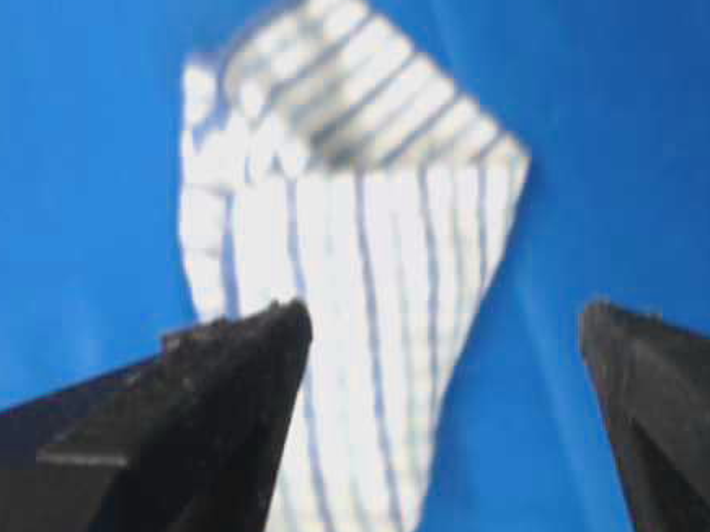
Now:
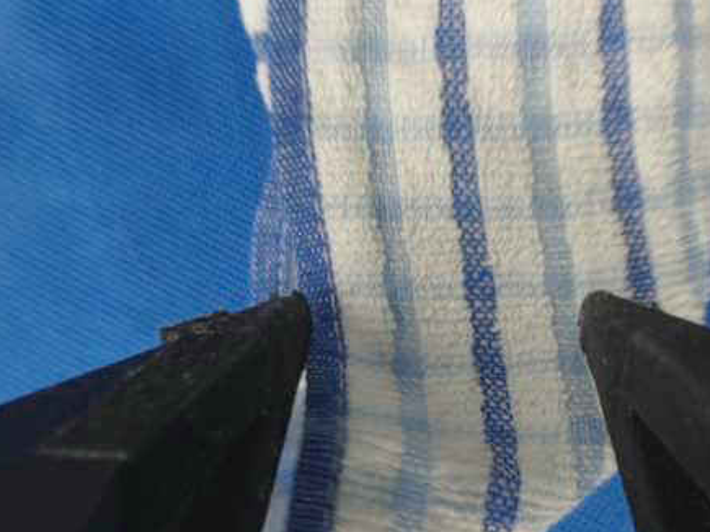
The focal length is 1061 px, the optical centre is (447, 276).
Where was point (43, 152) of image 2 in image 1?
hidden
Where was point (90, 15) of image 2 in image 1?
[145, 351]
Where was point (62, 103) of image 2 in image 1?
hidden
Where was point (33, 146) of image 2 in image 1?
hidden
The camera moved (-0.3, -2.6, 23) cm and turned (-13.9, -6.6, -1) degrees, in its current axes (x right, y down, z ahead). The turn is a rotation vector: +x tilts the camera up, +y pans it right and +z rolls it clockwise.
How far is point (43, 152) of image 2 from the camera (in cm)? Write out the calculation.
Match in image 1: hidden, so can't triangulate
Depth ≈ 20.4 cm
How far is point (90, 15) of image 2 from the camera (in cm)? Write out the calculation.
Match in image 1: (145, 351)
Lens distortion: small
With the camera's turn undone = (145, 351) rotated by (13.9, 6.6, 1) degrees = (272, 89)
Parallax in x = 272 - 90 = 182 px
Pixels from centre = 272 - 447 = -175 px
Depth = (focal length · move right - pixels from centre · move ahead) / parallax = (1061 · (-0.3) - (-175) · 23) / 182 = (-318.3 - (-4025)) / 182 = 3706.7 / 182 = 20.4 cm
